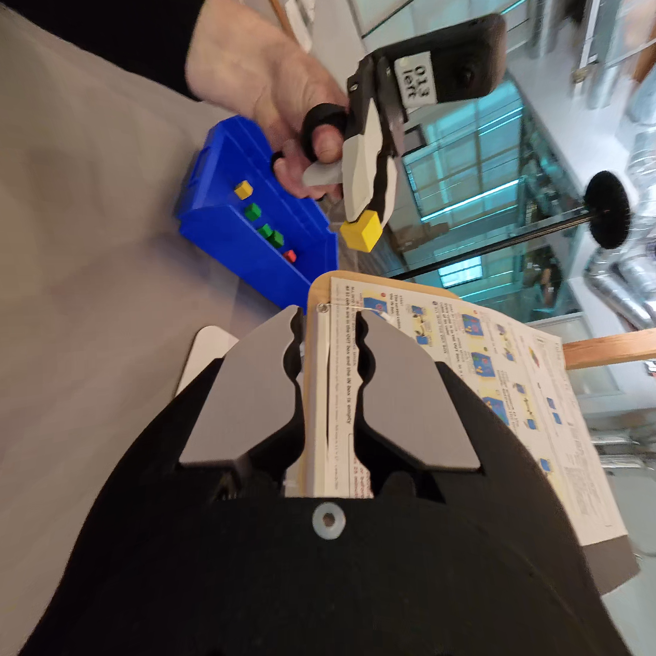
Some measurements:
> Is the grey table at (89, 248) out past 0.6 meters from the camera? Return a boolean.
false
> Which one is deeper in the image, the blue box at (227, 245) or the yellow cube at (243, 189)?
yellow cube
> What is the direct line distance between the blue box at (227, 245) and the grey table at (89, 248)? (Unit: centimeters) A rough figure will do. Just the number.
15
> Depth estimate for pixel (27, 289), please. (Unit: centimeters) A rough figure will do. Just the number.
23
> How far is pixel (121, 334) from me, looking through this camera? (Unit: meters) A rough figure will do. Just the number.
0.28
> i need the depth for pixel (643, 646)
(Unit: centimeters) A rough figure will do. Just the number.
258
